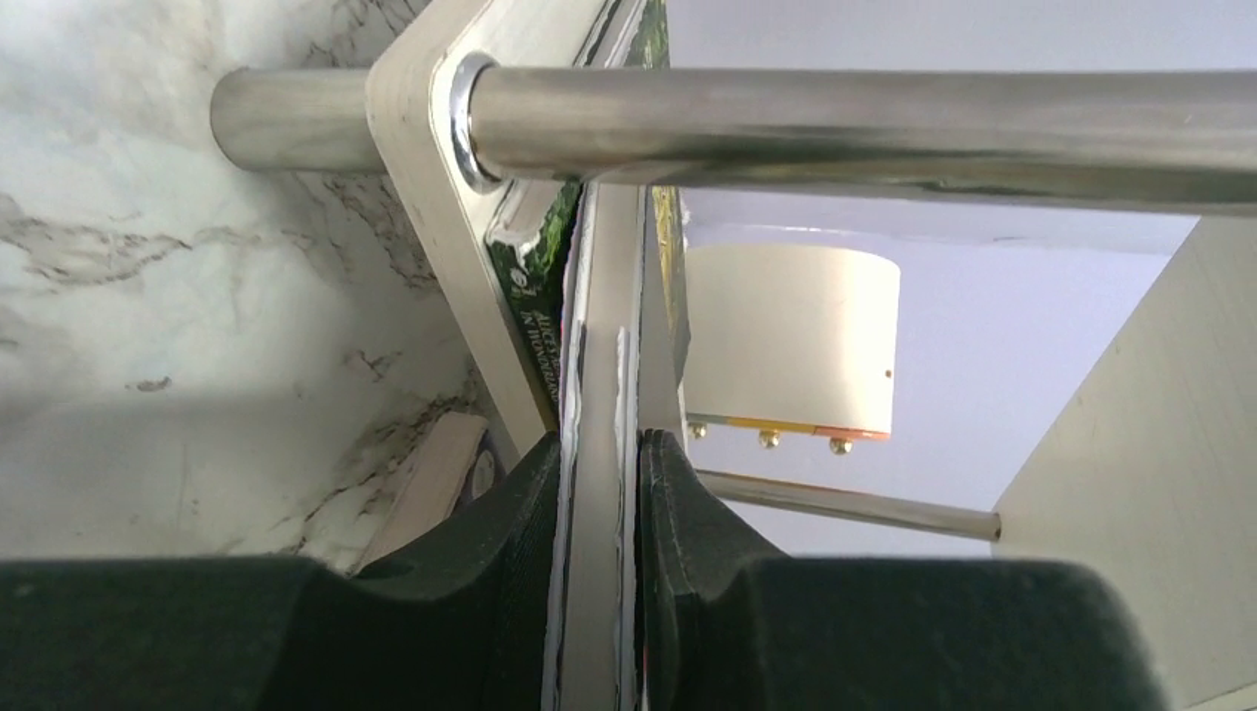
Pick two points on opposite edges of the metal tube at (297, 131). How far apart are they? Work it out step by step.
Actual size ≈ 2.3 cm
Edges: (297, 71), (297, 169)
Apparent size = 169 - 71 = 98 px
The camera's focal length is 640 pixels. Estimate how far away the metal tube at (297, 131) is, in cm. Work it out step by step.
Distance from the camera = focal length * actual size / apparent size = 640 * 2.3 / 98 = 15.0 cm
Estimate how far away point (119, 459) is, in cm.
14.0
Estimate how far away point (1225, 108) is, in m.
0.109
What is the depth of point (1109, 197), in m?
0.121
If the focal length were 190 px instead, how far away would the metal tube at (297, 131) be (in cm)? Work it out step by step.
Distance from the camera = focal length * actual size / apparent size = 190 * 2.3 / 98 = 4.5 cm
